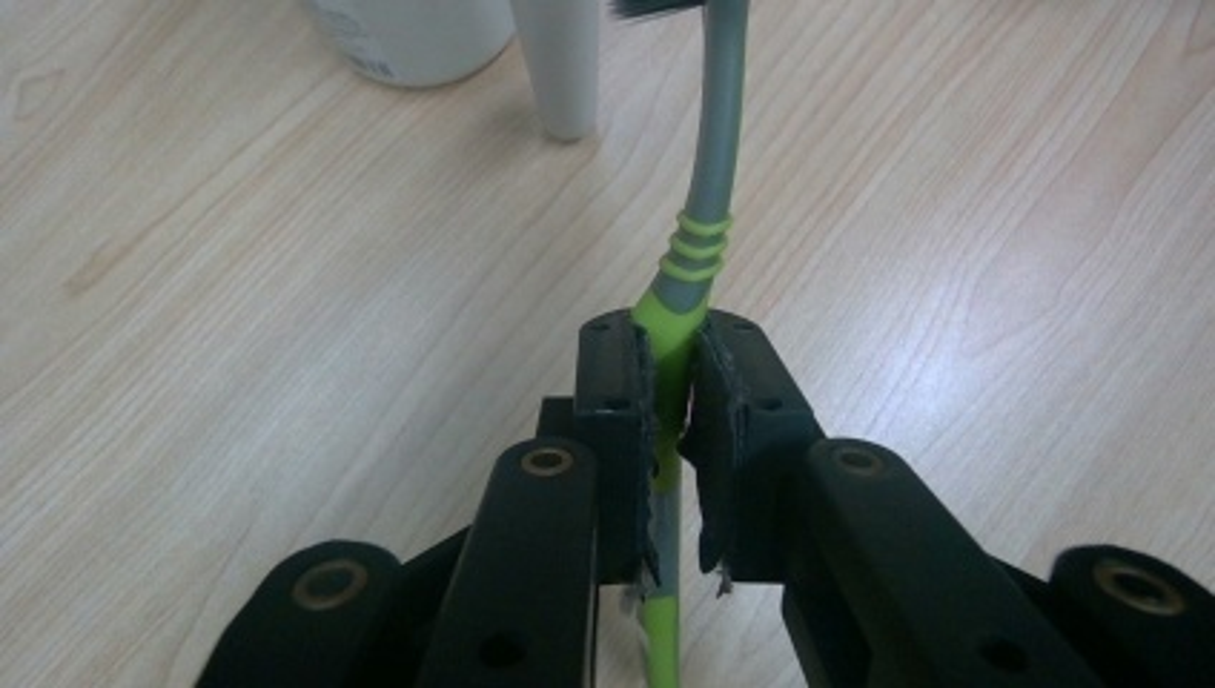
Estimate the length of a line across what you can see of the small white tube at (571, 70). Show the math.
Actual size ≈ 1.8 cm
Edge pixels: (528, 70), (597, 70)
Size in the image = 597 - 528 = 69 px
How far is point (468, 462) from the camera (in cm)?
18.2
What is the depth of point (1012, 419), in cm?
18.3
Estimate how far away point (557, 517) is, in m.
0.06
